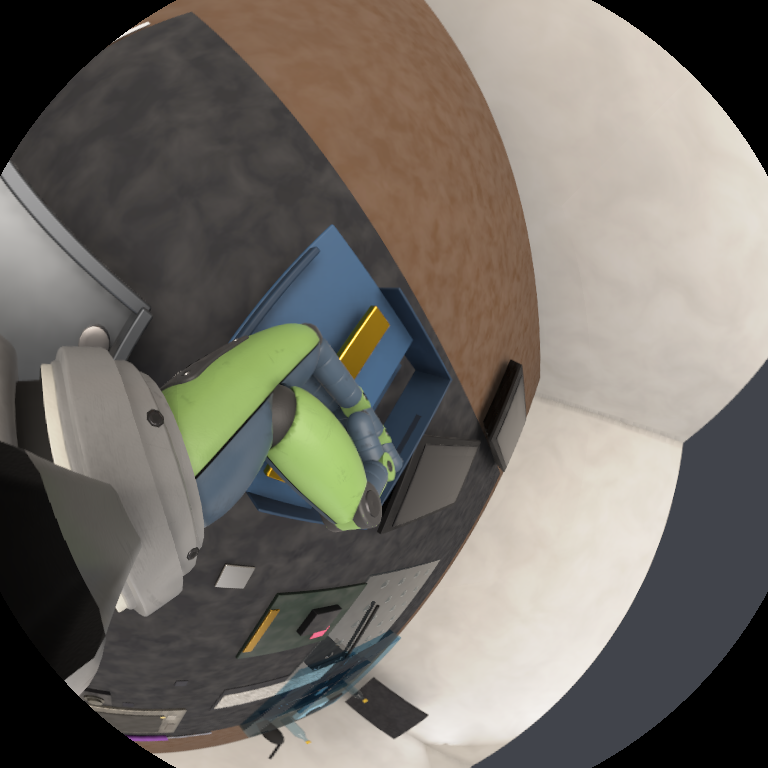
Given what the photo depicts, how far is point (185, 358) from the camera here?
179 millimetres

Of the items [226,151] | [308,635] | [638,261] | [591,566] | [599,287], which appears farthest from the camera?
[591,566]

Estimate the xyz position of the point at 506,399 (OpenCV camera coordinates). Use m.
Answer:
(0.341, 0.043, 0.678)

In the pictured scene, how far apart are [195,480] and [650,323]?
1583 millimetres

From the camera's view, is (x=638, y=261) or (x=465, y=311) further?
(x=638, y=261)

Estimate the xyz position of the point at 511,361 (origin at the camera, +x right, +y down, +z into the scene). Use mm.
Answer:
(422, -75, 800)

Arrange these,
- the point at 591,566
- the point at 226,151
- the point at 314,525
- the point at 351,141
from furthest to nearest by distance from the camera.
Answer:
the point at 591,566, the point at 314,525, the point at 351,141, the point at 226,151

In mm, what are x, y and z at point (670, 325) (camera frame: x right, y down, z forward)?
(1387, -283, 701)

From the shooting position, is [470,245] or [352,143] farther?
[470,245]

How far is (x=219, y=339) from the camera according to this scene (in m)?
0.199

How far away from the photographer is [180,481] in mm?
37

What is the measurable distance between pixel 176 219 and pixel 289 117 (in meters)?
0.162

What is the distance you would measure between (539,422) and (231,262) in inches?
91.62

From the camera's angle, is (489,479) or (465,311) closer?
(465,311)

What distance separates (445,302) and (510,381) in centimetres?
38.7

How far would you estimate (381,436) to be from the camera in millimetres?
175

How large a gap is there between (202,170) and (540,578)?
2380mm

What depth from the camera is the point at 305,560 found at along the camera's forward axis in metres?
0.346

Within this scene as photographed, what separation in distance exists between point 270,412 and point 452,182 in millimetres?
535

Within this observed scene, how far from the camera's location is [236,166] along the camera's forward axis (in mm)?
152

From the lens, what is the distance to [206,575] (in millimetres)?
218

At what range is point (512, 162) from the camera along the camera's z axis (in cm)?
66.1

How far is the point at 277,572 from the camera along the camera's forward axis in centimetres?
30.7
